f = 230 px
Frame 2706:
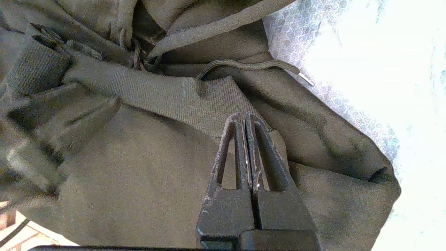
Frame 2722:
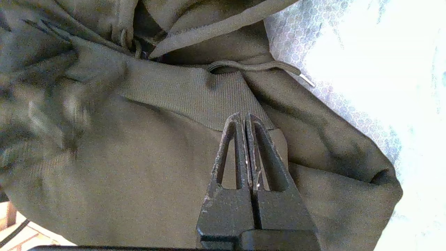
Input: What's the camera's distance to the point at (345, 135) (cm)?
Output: 20.6
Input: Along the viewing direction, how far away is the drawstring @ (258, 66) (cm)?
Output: 21.5
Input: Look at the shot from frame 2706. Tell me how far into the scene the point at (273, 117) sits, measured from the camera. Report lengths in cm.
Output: 23.0
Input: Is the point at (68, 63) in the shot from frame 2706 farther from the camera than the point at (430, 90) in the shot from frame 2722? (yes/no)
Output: Yes.
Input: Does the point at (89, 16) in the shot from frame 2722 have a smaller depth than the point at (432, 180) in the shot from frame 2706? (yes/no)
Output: No.
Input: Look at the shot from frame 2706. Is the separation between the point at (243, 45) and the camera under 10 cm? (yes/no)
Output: No.
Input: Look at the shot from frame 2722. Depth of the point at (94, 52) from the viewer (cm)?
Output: 23.7
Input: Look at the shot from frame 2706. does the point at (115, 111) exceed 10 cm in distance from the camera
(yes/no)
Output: Yes.
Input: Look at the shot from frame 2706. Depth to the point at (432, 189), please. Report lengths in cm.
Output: 20.6
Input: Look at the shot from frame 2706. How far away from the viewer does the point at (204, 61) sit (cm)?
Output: 24.0
